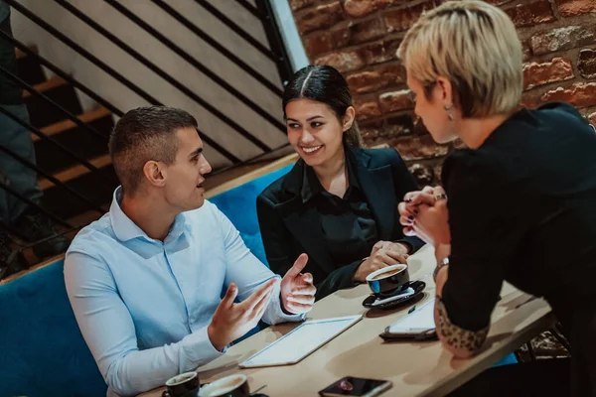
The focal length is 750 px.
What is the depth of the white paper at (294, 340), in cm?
179.5
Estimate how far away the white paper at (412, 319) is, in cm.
165.3
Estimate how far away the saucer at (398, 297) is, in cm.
187.0
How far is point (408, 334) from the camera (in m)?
1.58
